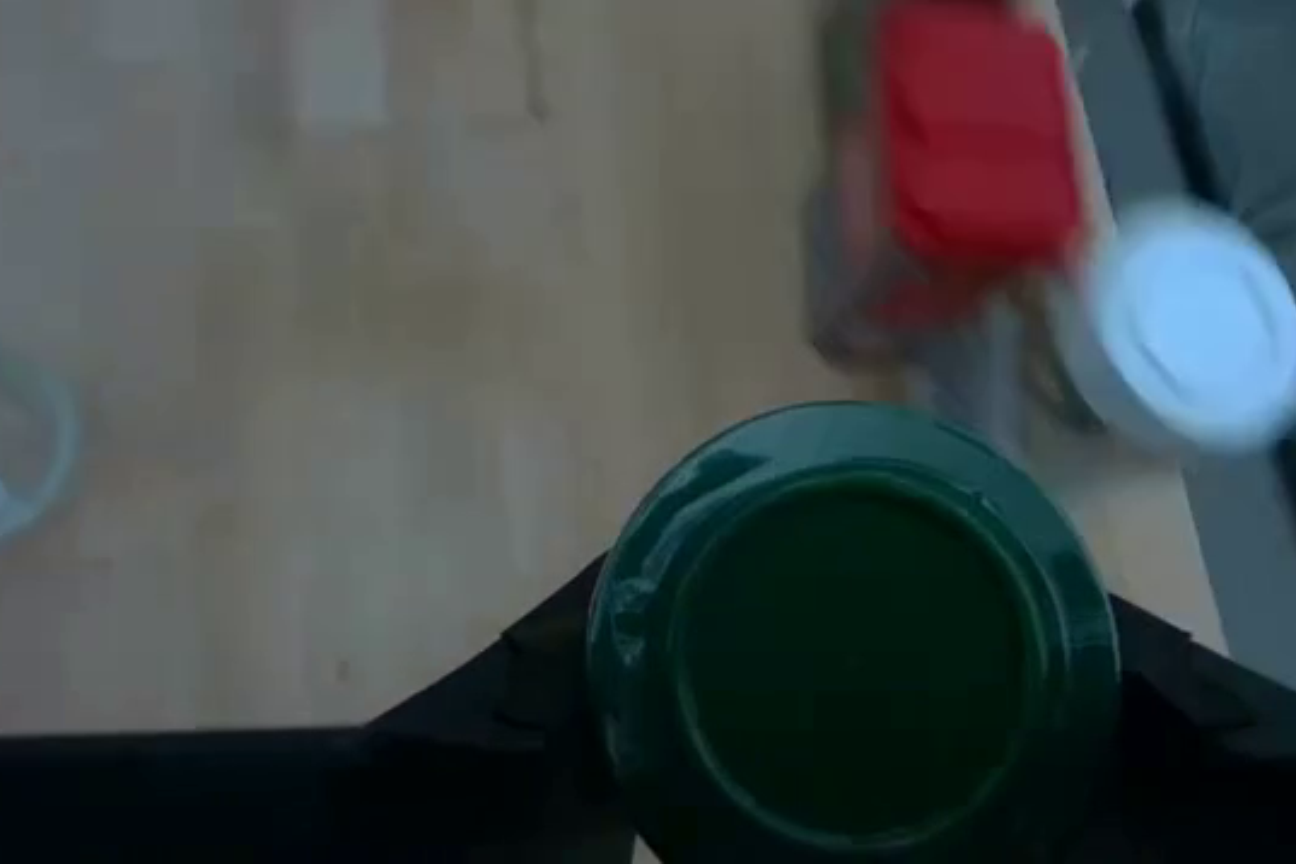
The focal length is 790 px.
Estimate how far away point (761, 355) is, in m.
0.244
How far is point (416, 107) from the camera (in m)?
0.400
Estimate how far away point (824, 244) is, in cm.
24.3
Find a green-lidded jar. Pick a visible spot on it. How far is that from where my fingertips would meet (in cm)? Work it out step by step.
Where the fingertips would meet: pixel (819, 567), depth ≈ 10.9 cm
Green-lidded jar: pixel (850, 643), depth ≈ 6.4 cm
Forward = object depth - fingertip depth = 6.4 - 10.9 = -4.5 cm
Right of the fingertips ≈ -0.2 cm
Down from the fingertips ≈ -0.1 cm
Distance = √(forward² + right² + down²) = √((-4.5)² + (-0.2)² + (-0.1)²) = 4.5 cm
